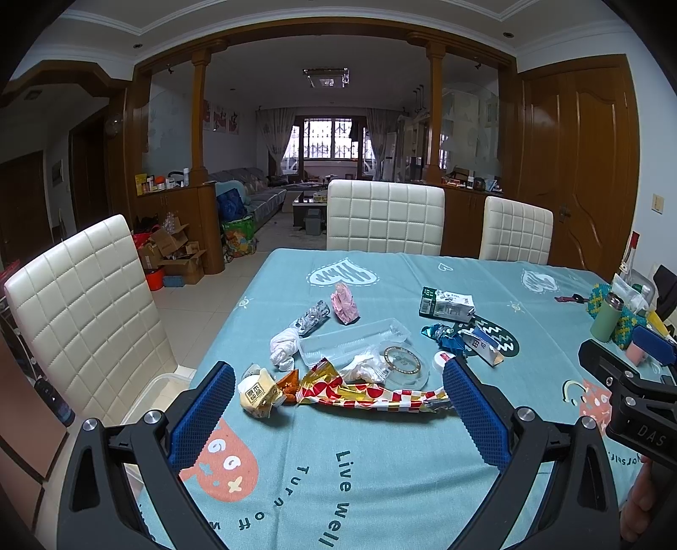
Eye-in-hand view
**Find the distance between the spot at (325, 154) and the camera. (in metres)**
5.122 metres.

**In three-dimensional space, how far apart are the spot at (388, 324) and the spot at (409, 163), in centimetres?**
485.9 centimetres.

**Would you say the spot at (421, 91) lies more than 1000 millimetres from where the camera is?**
Yes.

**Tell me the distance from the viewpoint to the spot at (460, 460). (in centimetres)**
21.6 centimetres.

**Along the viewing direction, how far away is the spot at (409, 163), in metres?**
4.444 metres.

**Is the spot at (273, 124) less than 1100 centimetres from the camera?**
Yes.

